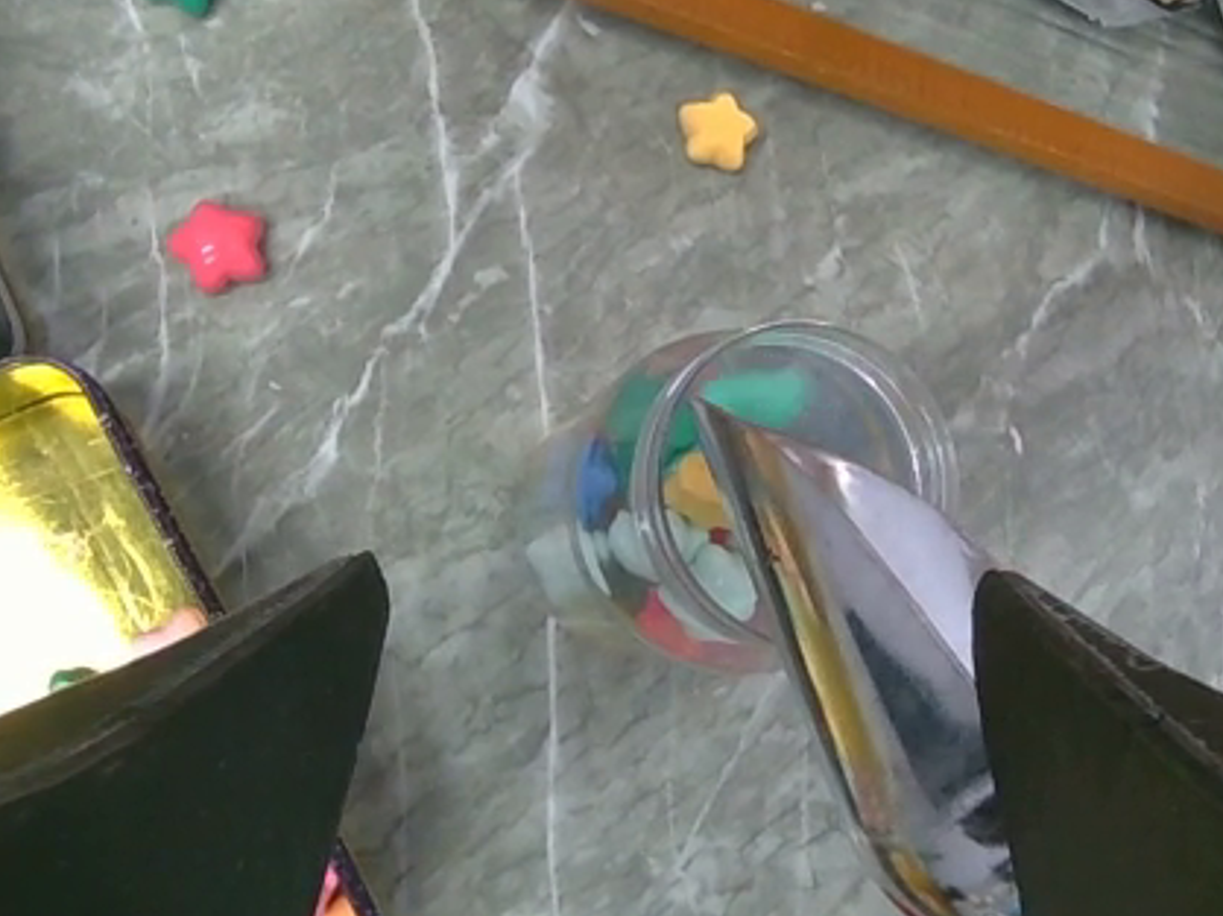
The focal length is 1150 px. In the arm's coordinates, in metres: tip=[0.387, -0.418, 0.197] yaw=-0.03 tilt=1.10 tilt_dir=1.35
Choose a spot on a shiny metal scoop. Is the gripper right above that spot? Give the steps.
Shiny metal scoop: at (870, 575)
Going straight down, the gripper lands at: (474, 629)
Error right in the image ≈ 0.031 m
Error up in the image ≈ 0.004 m
Image right, in the arm's axes = (cos(yaw), sin(yaw)) = (cos(-0.03), sin(-0.03)) = (1.000, -0.030)
Image up, in the arm's axes = (-sin(yaw), cos(yaw)) = (0.030, 1.000)
Move = error right * image right + error up * image up = 0.031 * (1.000, -0.030) + 0.004 * (0.030, 1.000) = (0.031, 0.003) m
New position = tip + move = (0.387, -0.418) + (0.031, 0.003) = (0.418, -0.415) m
Length of the move = sqrt(0.031^2 + 0.003^2) = 0.031 m
Lined up (within 0.02 m)? 0.031 >= 0.02, so no
